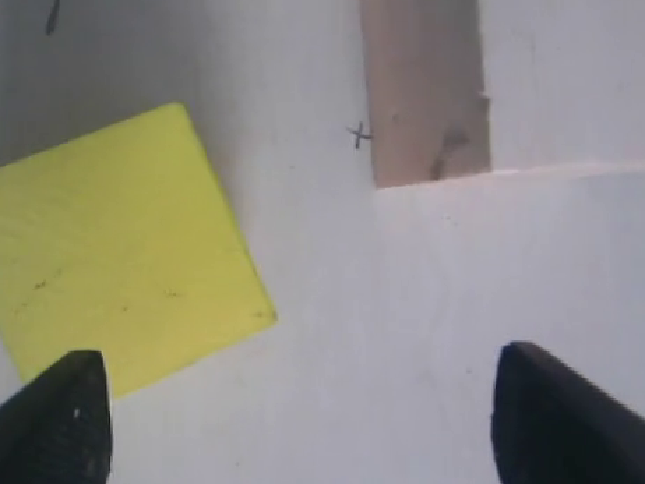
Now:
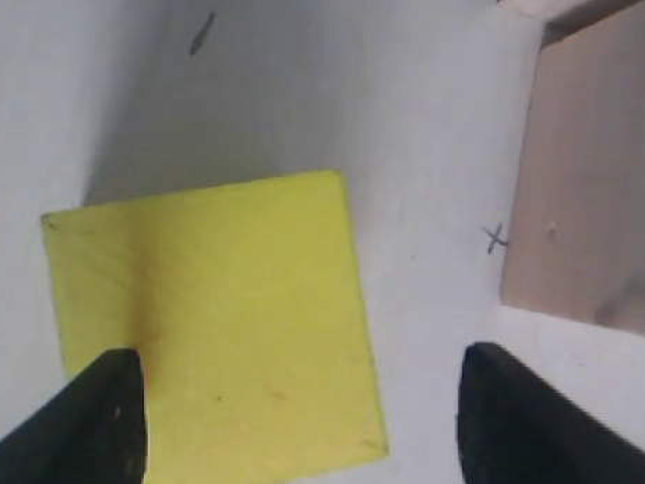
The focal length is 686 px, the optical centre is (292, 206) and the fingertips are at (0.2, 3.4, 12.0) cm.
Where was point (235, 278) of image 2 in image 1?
[112, 209]
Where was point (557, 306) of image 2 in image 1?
[411, 175]
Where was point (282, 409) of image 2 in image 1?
[180, 304]
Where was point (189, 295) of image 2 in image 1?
[77, 232]
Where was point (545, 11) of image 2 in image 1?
out of view
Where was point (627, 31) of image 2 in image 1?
out of view
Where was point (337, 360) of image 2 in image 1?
[216, 254]
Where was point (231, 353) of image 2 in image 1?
[125, 271]
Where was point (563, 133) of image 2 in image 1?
[386, 30]
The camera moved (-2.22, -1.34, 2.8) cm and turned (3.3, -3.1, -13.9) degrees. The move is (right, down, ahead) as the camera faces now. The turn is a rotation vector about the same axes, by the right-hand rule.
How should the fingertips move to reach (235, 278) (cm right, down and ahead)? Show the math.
In image 1: (112, 209)
Lens distortion: small
With the camera's turn undone = (112, 209) rotated by (-3.3, 3.1, 13.9) degrees = (151, 210)
Shift in x = 151 − 235 = -84 px
Pixels from centre = 151 − 292 = -141 px
Depth = (focal length × move right − pixels from centre × move ahead) ÷ shift = (686 × (-2.22) − (-141) × 2.8) ÷ (-84) = (-1522.92 − (-394.8)) ÷ (-84) = -1128.12 ÷ (-84) = 13.4 cm
Right of the camera = (x − centre x) × depth ÷ focal length = (235 − 292) × 13.4 ÷ 686 = -1.1 cm
Down from the camera = (y − centre y) × depth ÷ focal length = (278 − 206) × 13.4 ÷ 686 = 1.4 cm
Offset = (right, down, depth) − fingertips = (-1.1, 1.4, 13.4) − (0.2, 3.4, 12.0) = (-1.3, -2.0, 1.4) cm
Is that point where the fingertips would close? no
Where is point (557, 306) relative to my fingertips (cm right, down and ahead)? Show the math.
In image 1: (411, 175)
Lens distortion: small
With the camera's turn undone = (411, 175) rotated by (-3.3, 3.1, 13.9) degrees = (449, 248)
Shift in x = 449 − 557 = -108 px
Pixels from centre = 449 − 292 = 157 px
Depth = (focal length × move right − pixels from centre × move ahead) ÷ shift = (686 × (-2.22) − 157 × 2.8) ÷ (-108) = (-1522.92 − 439.6) ÷ (-108) = -1962.52 ÷ (-108) = 18.2 cm
Right of the camera = (x − centre x) × depth ÷ focal length = (557 − 292) × 18.2 ÷ 686 = 7.0 cm
Down from the camera = (y − centre y) × depth ÷ focal length = (306 − 206) × 18.2 ÷ 686 = 2.7 cm
Offset = (right, down, depth) − fingertips = (7.0, 2.7, 18.2) − (0.2, 3.4, 12.0) = (6.8, -0.7, 6.2) cm
Is that point where the fingertips would close? no
